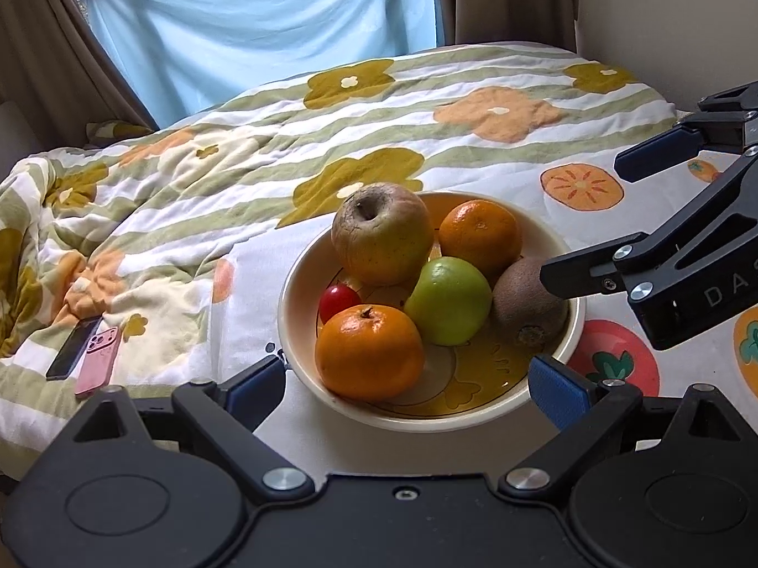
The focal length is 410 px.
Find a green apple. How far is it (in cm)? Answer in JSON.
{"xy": [449, 301], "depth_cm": 23.4}
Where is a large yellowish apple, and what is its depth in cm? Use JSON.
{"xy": [382, 237], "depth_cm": 26.2}
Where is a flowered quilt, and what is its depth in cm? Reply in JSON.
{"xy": [357, 127], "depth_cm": 89.3}
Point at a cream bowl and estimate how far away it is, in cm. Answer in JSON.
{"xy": [297, 282], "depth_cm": 28.2}
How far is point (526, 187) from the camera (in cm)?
37.9
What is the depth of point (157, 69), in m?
1.217
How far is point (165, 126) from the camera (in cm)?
137.3
